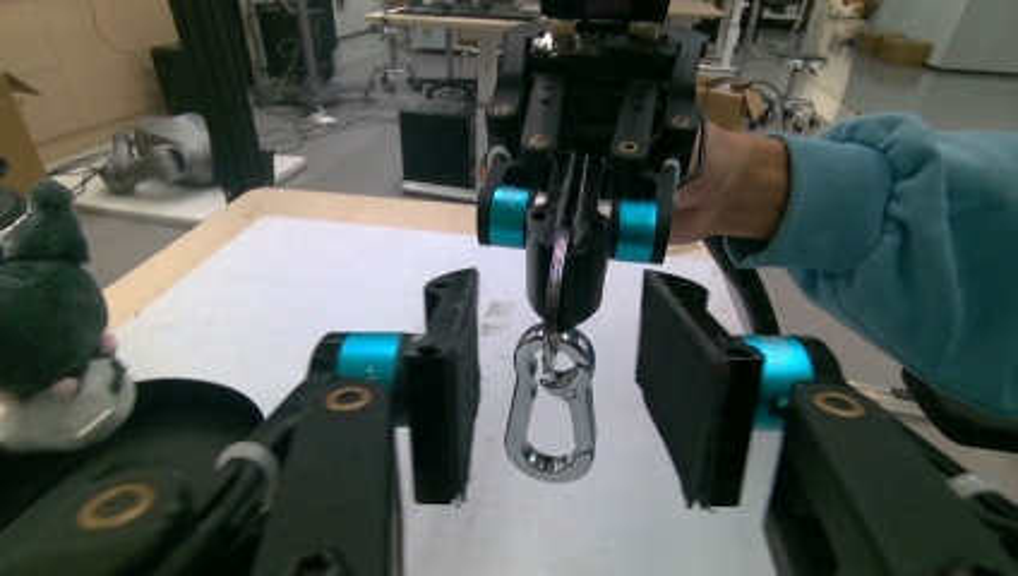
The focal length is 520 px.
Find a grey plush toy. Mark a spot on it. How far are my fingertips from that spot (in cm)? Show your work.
Where the fingertips would meet: pixel (554, 322), depth: about 11.4 cm
Grey plush toy: pixel (66, 382), depth: about 25.2 cm
Forward = object depth - fingertip depth = 25.2 - 11.4 = 13.8 cm
Right of the fingertips: about -22.6 cm
Down from the fingertips: about 3.9 cm
Total distance = sqrt(forward^2 + right^2 + down^2) = sqrt(13.8^2 + (-22.6)^2 + 3.9^2) = 26.8 cm
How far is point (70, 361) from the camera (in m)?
0.252
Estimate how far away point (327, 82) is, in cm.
353.2
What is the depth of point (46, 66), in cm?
226.7
